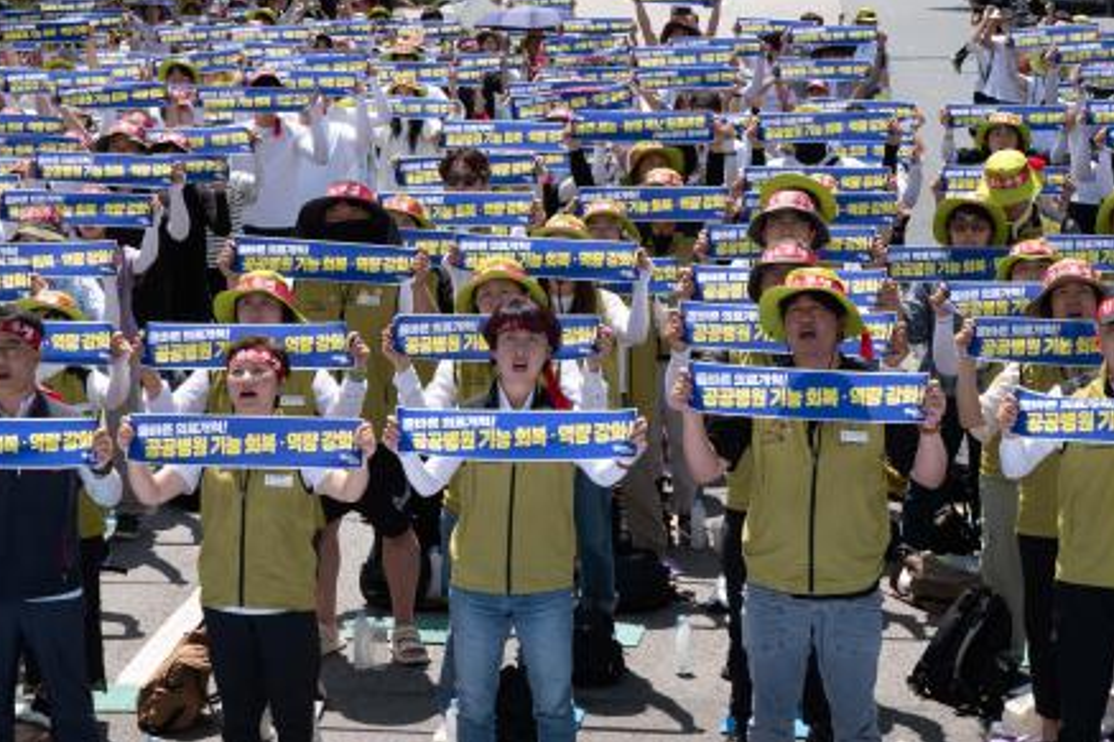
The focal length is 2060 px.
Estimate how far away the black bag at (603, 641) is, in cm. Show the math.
Edges: (585, 604), (585, 689)
Real span ≈ 37.8 cm
Span in pixels = 689 - 604 = 85 px
Depth = focal length * real span / span in pixels = 2060 * 37.8 / 85 = 916.1 cm
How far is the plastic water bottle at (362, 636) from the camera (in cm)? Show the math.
Edges: (364, 612), (364, 669)
Real span ≈ 26.0 cm
Span in pixels = 669 - 612 = 57 px
Depth = focal length * real span / span in pixels = 2060 * 26.0 / 57 = 939.6 cm
